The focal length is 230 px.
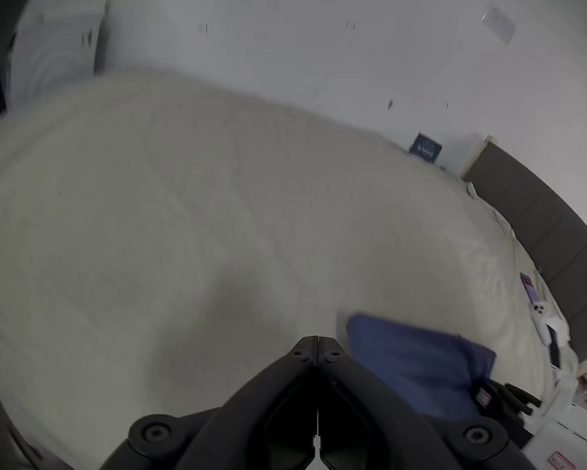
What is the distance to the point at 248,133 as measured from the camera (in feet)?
1.655

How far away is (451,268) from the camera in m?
0.390

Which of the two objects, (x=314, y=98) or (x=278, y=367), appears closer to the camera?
(x=278, y=367)

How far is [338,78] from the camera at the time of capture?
35.53 inches

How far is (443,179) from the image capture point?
2.797 feet

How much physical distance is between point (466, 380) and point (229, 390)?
27.3 centimetres

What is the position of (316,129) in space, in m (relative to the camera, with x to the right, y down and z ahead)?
(0.072, -0.351, 0.720)

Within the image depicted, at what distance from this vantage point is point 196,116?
0.496 meters

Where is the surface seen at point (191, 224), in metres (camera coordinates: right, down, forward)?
(-0.125, -0.013, 0.269)

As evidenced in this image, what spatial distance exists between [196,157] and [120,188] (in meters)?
0.143

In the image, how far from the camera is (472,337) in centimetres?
28.2

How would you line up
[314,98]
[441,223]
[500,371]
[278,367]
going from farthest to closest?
[314,98] > [441,223] > [500,371] > [278,367]

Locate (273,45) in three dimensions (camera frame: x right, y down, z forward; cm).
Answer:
(-11.5, -84.4, 81.8)

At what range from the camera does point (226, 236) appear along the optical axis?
27.6cm

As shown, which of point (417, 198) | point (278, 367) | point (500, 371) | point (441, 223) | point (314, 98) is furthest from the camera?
point (314, 98)

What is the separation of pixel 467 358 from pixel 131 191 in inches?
19.11

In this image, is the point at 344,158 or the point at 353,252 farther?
the point at 344,158

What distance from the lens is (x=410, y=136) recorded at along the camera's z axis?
3.439 feet

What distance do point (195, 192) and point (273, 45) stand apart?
93.4 centimetres

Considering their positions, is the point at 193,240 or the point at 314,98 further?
the point at 314,98

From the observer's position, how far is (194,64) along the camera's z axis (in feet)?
2.865

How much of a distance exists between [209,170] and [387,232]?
0.328 meters

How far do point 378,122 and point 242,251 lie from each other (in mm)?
1067
